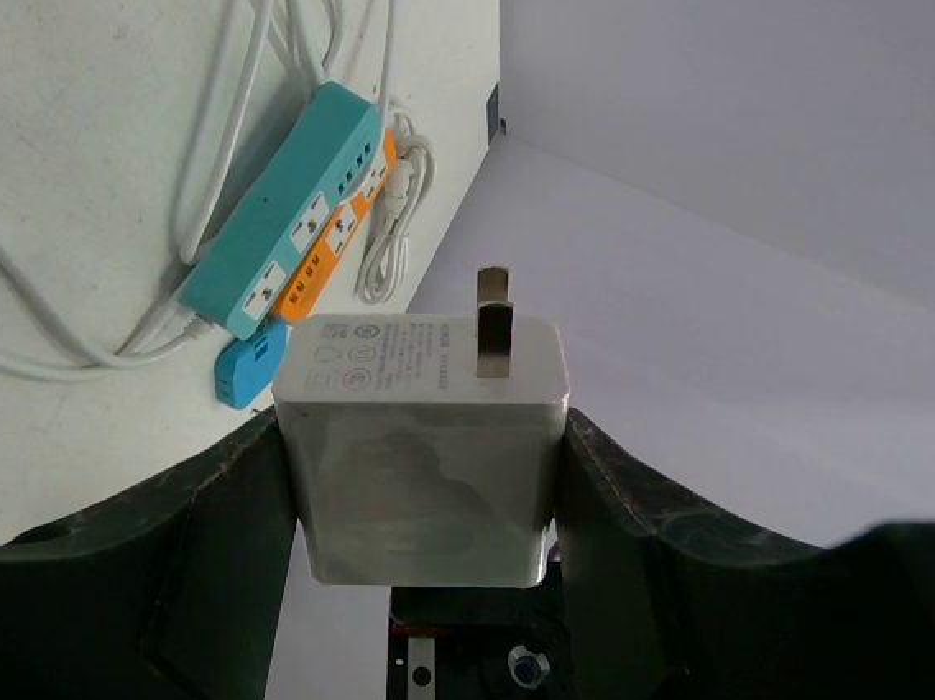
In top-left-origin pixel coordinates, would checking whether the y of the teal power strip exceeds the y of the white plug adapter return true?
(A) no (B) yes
A
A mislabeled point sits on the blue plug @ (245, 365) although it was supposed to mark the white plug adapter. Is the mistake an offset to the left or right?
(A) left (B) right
A
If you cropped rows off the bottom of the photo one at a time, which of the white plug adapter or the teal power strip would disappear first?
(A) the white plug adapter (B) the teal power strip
A
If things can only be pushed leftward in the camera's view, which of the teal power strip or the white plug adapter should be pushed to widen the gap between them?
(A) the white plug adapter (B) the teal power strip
B
